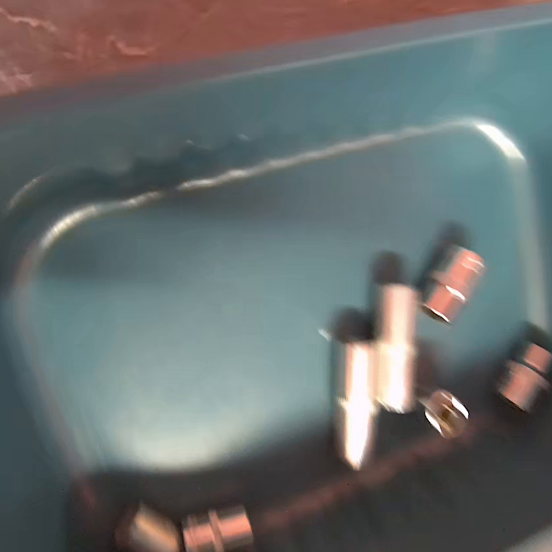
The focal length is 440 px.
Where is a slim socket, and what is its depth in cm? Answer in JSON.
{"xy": [355, 376], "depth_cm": 18.1}
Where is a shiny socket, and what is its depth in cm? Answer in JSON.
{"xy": [452, 282], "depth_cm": 18.8}
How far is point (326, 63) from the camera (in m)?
0.11
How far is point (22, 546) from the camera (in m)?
0.12
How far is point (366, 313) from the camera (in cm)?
19.3
